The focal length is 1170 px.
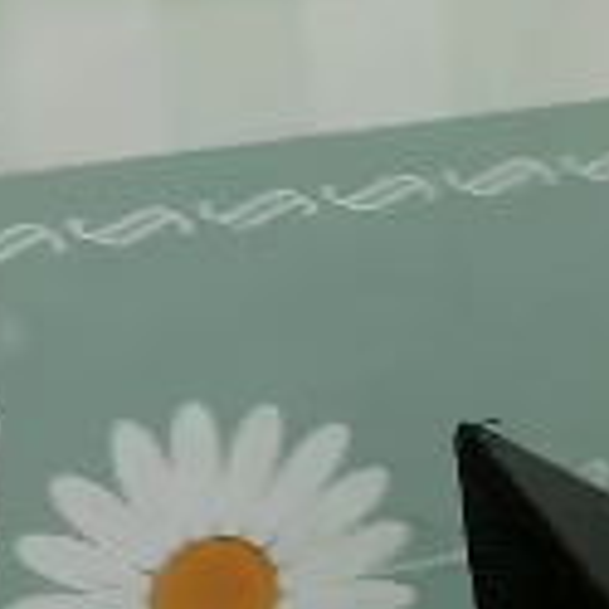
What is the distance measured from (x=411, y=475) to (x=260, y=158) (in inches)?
4.12

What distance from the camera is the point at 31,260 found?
31.2cm

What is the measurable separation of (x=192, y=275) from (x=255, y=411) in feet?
0.14

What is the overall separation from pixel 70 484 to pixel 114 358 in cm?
3.8

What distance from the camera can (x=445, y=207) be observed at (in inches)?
13.16

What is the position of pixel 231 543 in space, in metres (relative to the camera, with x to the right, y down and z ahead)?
(-0.021, 0.069, 0.341)

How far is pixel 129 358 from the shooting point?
32.3 cm

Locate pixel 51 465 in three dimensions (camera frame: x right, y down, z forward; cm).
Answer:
(-7.1, 4.5, 32.4)

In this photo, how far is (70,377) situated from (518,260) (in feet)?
0.43

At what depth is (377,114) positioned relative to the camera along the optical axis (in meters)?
0.32

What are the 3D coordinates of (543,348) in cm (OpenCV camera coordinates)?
(7.0, 1.3, 35.0)

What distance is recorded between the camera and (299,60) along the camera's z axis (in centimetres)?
31.6

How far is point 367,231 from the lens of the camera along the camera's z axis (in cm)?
33.1

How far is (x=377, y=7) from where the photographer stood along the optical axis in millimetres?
317

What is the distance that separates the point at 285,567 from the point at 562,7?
17.9cm

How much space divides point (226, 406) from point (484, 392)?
77 mm

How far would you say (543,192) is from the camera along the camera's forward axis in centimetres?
33.9

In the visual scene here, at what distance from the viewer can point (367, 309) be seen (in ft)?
1.10
